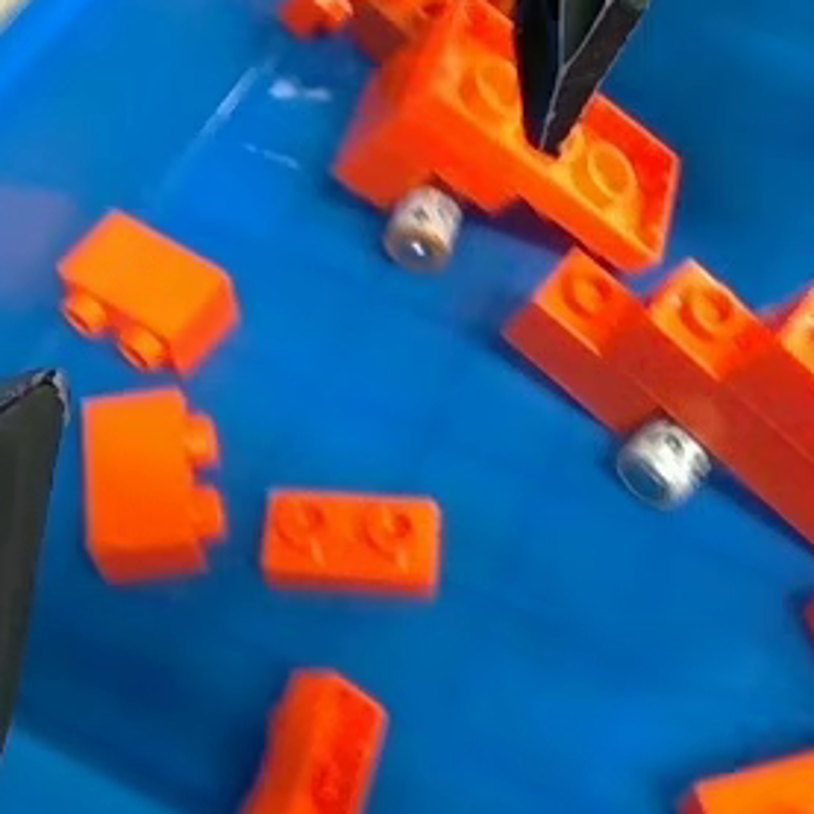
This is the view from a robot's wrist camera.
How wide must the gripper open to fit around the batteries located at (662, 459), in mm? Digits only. 15
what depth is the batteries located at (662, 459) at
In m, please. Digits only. 0.201
